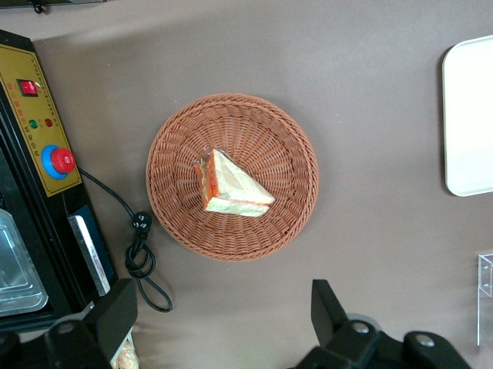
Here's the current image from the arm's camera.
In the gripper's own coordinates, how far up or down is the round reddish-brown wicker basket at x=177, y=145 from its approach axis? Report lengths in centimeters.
6.6 cm up.
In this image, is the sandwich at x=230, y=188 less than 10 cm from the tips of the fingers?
no
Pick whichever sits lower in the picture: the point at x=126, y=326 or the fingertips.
The point at x=126, y=326.
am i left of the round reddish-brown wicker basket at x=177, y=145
no
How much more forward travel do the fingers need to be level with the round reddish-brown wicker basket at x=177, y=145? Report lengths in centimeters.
Approx. 38.4 cm.
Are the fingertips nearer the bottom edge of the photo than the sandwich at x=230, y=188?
Yes.
